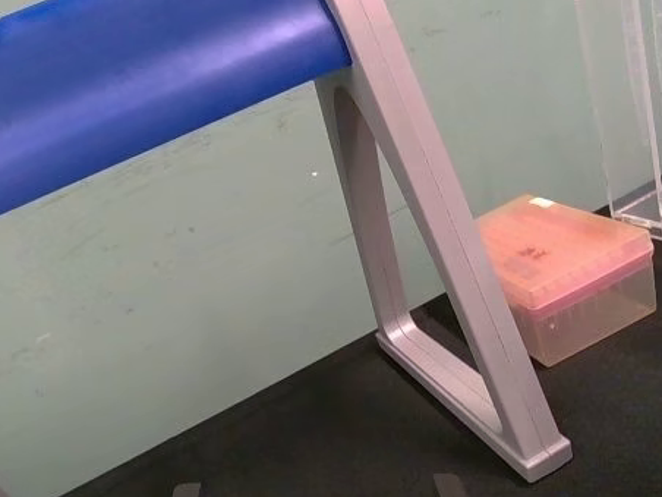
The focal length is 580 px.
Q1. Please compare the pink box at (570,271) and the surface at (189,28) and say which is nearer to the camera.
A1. The surface at (189,28)

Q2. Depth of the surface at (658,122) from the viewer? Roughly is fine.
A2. Approximately 316 millimeters

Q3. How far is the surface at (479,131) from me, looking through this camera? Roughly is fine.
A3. Approximately 745 millimeters

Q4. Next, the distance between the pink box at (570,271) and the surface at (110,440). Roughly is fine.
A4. Approximately 593 millimeters

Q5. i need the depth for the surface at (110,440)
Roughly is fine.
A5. Approximately 687 millimeters

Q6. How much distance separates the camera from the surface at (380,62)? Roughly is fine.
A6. Approximately 229 millimeters

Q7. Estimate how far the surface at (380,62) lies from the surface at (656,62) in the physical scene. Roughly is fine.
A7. Approximately 164 millimeters

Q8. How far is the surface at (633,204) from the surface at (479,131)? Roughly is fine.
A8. Approximately 415 millimeters

